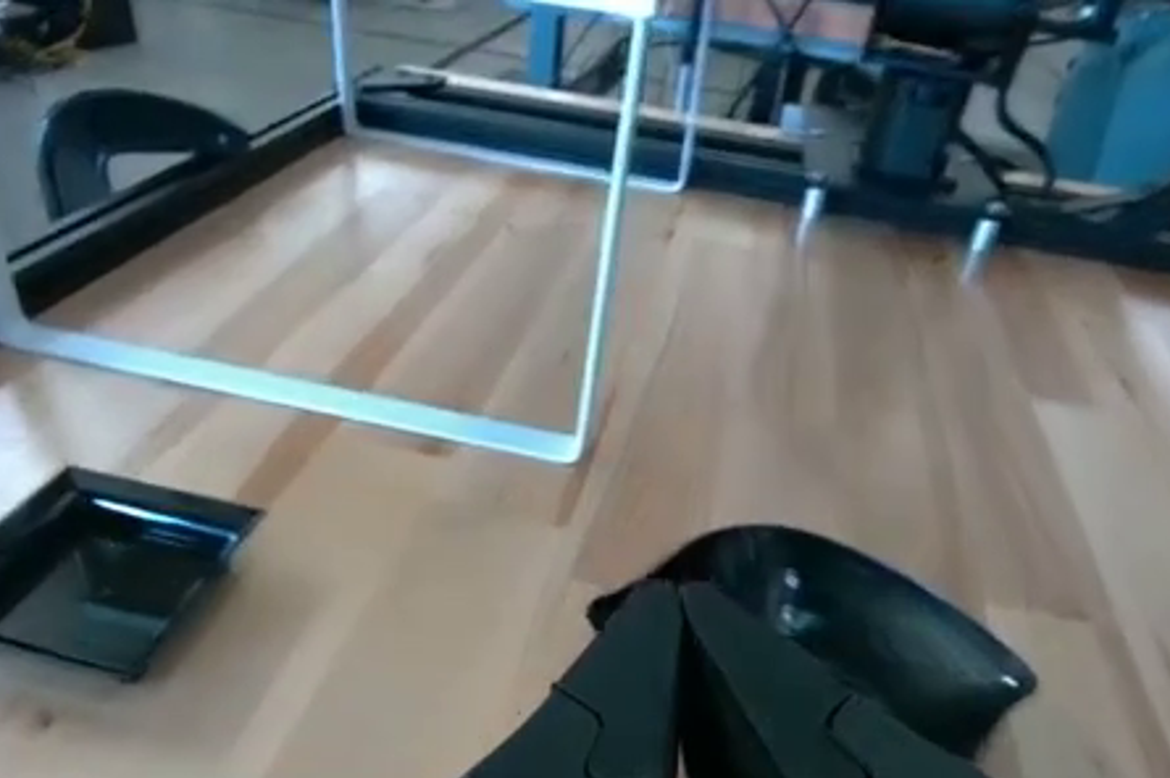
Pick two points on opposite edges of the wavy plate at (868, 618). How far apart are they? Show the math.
Actual span ~ 8.8 cm
Opposite edges: (704, 534), (1009, 711)
Apparent span = sqrt((1009 - 704)**2 + (711 - 534)**2) = 353 px
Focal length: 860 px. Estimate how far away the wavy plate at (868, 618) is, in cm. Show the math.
Distance from the camera = focal length * actual span / apparent span = 860 * 8.8 / 353 = 21.4 cm
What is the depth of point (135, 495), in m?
0.244
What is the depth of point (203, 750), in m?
0.196
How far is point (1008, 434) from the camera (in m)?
0.351
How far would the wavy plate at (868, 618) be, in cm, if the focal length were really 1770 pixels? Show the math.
Distance from the camera = focal length * actual span / apparent span = 1770 * 8.8 / 353 = 44.1 cm
